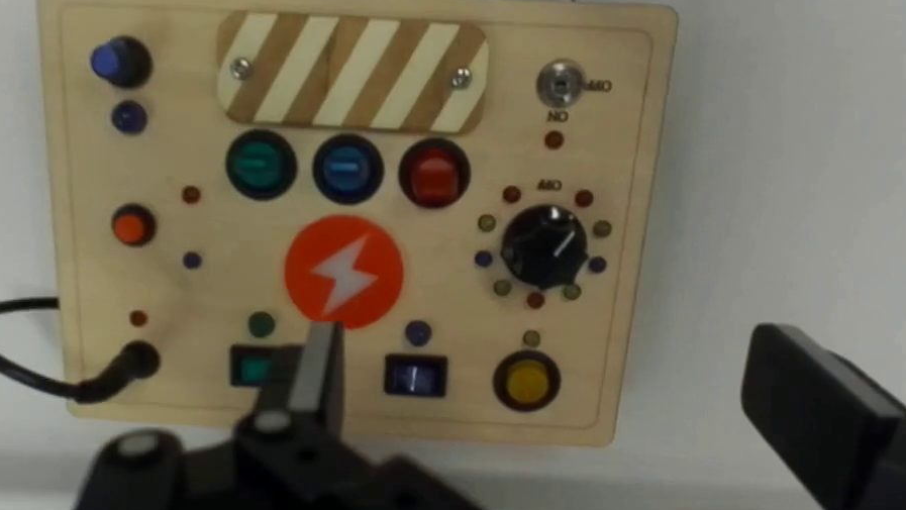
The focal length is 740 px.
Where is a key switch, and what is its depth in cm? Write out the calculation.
Pixel: (562, 83)
Endpoints: (543, 102), (576, 65)
Size in the image = sqrt((576 - 543)^2 + (102 - 65)^2) = 50 px
Physical size ≈ 1.5 cm
Distance from the camera = focal length * physical size / size in the image = 740 * 1.5 / 50 = 22.2 cm
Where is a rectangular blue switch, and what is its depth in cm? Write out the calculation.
Pixel: (416, 376)
Endpoints: (384, 373), (447, 378)
Size in the image = sqrt((447 - 384)^2 + (378 - 373)^2) = 63 px
Physical size ≈ 2.1 cm
Distance from the camera = focal length * physical size / size in the image = 740 * 2.1 / 63 = 24.7 cm
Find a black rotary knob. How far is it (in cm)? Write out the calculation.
Pixel: (545, 247)
Endpoints: (526, 283), (564, 208)
Size in the image = sqrt((564 - 526)^2 + (283 - 208)^2) = 84 px
Physical size ≈ 2.6 cm
Distance from the camera = focal length * physical size / size in the image = 740 * 2.6 / 84 = 22.9 cm
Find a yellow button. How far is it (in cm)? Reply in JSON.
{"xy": [527, 383], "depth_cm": 24.6}
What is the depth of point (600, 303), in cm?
24.1
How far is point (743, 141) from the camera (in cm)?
25.3
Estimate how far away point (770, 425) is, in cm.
15.2
